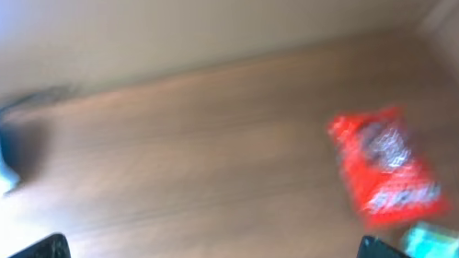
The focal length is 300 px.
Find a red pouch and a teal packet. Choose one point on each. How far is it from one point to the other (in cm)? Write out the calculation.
Red pouch: at (393, 185), depth: about 39.4 cm
Teal packet: at (433, 244), depth: about 36.8 cm
Offset in the image plane: about 7.8 cm
Depth offset = 39.4 - 36.8 = 2.6 cm
Total distance = sqrt(offset in the image plane^2 + depth offset^2) = sqrt(7.8^2 + 2.6^2) = 8.2 cm
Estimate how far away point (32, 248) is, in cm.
7.9
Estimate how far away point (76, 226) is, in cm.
41.7
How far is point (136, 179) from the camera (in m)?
0.442
